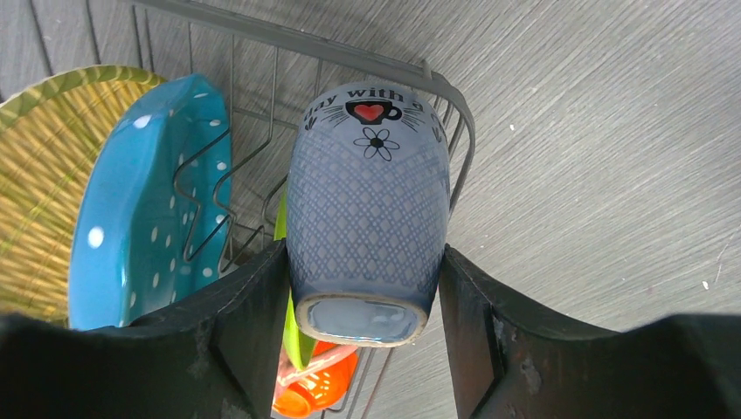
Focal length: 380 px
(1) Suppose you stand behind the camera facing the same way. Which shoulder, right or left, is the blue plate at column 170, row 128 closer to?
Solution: left
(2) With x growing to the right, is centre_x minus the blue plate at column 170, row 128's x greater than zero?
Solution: yes
